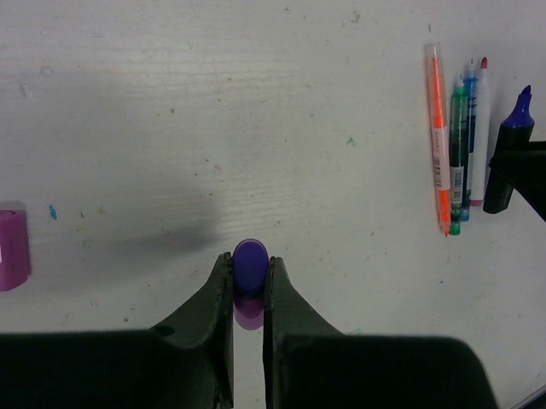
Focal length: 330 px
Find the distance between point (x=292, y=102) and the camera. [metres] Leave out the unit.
0.176
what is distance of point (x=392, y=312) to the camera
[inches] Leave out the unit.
10.5
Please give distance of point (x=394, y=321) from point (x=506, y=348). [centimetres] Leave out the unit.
22.7
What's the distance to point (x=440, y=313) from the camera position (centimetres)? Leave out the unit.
30.2
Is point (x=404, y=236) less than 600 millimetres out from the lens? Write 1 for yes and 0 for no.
1
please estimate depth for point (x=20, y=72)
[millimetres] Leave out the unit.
121
